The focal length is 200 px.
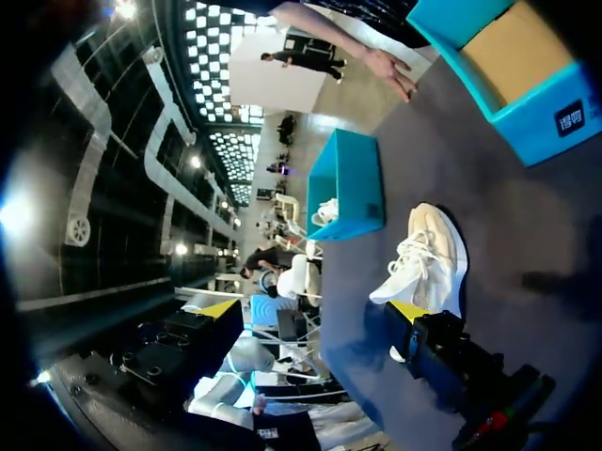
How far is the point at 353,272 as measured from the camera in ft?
2.285

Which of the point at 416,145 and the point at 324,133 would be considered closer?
the point at 416,145

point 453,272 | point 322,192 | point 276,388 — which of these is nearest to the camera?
point 453,272

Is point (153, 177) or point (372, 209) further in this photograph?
point (153, 177)

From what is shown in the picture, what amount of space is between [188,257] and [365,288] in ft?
25.650

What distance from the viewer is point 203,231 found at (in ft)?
22.987

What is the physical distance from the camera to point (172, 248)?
5661 millimetres

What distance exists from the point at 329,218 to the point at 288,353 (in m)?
4.177

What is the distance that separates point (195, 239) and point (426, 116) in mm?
8114

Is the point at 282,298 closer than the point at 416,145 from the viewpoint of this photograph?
No

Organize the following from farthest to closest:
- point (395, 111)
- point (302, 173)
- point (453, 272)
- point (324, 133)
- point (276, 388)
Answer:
point (302, 173)
point (324, 133)
point (276, 388)
point (395, 111)
point (453, 272)

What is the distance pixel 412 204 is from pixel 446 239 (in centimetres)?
16.4

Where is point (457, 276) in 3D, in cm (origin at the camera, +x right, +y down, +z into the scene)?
(23.6, 7.5, 25.8)

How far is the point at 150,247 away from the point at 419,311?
6751mm

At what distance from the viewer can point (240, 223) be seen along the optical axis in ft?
24.245

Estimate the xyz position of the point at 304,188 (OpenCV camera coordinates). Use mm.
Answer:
(-258, -1089, 4973)

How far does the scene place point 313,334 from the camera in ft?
9.906

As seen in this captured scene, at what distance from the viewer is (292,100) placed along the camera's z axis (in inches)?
195.92

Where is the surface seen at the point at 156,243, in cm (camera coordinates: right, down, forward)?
(-503.6, 41.0, 483.8)

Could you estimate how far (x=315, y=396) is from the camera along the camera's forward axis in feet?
5.156

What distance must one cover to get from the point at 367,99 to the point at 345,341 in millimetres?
2756

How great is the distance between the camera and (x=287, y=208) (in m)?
3.379

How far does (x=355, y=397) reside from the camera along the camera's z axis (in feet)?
1.737
